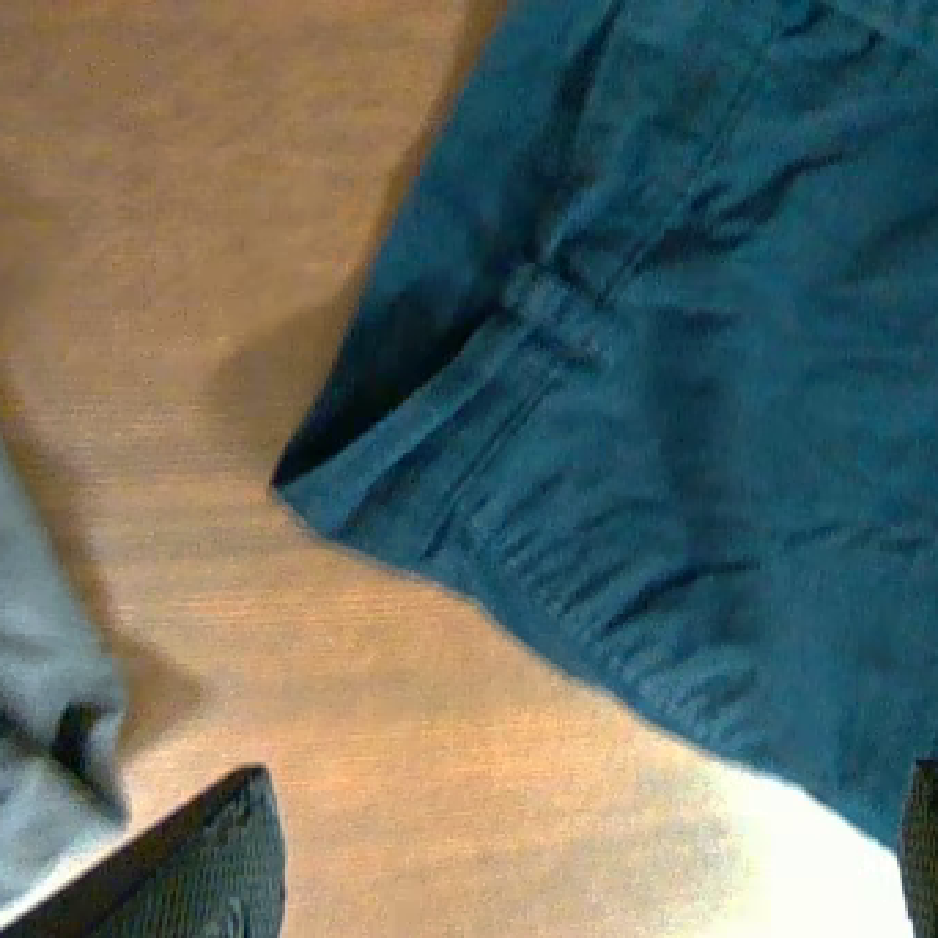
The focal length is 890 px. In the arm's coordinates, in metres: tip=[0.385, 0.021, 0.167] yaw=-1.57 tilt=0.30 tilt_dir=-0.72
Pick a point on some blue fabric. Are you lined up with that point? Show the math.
Blue fabric: at (898, 396)
Going straight down, the gripper lands at: (483, 492)
Offset right in the image ≈ 0.126 m
Offset up in the image ≈ 0.024 m
Image right, in the arm's axes = (cos(yaw), sin(yaw)) = (cos(-1.57), sin(-1.57)) = (0.001, -1.000)
Image up, in the arm's axes = (-sin(yaw), cos(yaw)) = (1.000, 0.001)
Move = offset right · image right + offset up · image up = 0.126 · (0.001, -1.000) + 0.024 · (1.000, 0.001) = (0.024, -0.126) m
Goal = tip + move = (0.385, 0.021) + (0.024, -0.126) = (0.409, -0.105) m
Length of the move = √(0.024² + (-0.126)²) = 0.128 m
Lined up (within 0.02 m)? 0.128 ≥ 0.02, so no
